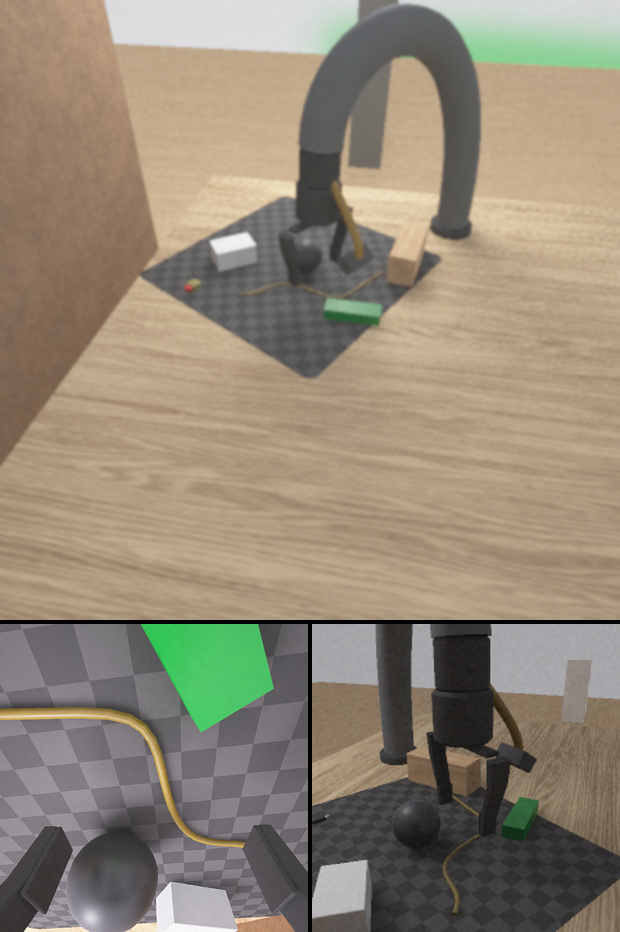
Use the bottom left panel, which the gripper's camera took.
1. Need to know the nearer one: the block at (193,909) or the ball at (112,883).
The closer one is the ball.
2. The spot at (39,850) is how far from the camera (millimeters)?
The spot at (39,850) sits about 76 mm away.
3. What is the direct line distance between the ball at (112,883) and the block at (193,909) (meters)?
roughly 0.142 m
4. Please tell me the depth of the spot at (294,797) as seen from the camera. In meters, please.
Roughly 0.133 m.
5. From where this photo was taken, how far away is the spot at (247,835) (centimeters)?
About 15.9 cm.
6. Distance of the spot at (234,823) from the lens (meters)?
0.149 m or so.
